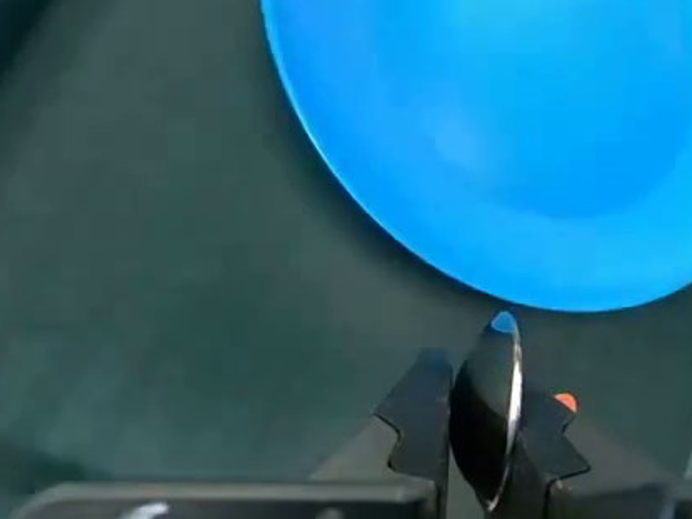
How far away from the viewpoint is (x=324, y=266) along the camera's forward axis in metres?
0.213

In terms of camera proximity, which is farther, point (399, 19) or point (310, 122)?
point (399, 19)

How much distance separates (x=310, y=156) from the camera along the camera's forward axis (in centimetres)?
21.7

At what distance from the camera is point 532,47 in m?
0.236

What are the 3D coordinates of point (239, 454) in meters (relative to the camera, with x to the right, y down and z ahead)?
(-0.038, 0.071, 0.200)

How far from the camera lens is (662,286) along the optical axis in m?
0.213

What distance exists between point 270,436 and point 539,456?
15.6 centimetres

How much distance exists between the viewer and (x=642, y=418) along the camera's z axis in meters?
0.230

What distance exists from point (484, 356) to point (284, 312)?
0.421ft

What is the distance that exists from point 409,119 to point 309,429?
12.7 cm

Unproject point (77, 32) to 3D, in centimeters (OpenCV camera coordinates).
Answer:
(-9.5, -8.1, 20.8)

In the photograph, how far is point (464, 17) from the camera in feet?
0.757

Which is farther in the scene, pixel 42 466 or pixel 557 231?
pixel 557 231

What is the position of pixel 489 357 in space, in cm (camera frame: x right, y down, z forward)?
(2.4, 1.6, 8.7)

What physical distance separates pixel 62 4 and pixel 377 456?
212 millimetres

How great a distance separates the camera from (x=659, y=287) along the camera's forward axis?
8.36 inches

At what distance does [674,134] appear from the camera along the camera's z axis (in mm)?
243

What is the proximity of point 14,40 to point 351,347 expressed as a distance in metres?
0.159

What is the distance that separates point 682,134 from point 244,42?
204 mm

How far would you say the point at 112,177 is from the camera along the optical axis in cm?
20.4
